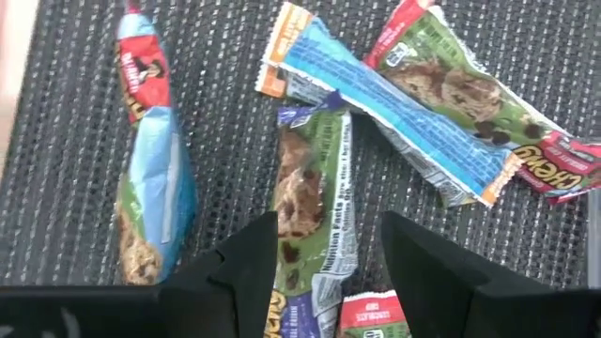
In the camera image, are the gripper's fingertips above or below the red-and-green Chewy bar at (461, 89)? The gripper's fingertips appear below the red-and-green Chewy bar at (461, 89) in the camera image.
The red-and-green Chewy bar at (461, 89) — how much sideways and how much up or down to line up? Needs 6.2 cm to the right and 4.2 cm up to point at the red-and-green Chewy bar at (461, 89).
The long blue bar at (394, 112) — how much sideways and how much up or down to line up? Needs 2.8 cm to the right and 3.4 cm up to point at the long blue bar at (394, 112).
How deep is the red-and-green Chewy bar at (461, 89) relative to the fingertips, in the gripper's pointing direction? About 4.7 cm along the axis.
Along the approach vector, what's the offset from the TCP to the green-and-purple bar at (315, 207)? 1.9 cm.
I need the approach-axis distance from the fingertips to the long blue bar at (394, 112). Something like 3.4 cm.
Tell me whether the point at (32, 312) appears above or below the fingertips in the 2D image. The point at (32, 312) appears below the fingertips in the 2D image.
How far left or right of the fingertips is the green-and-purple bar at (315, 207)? It's 0.5 cm to the left.
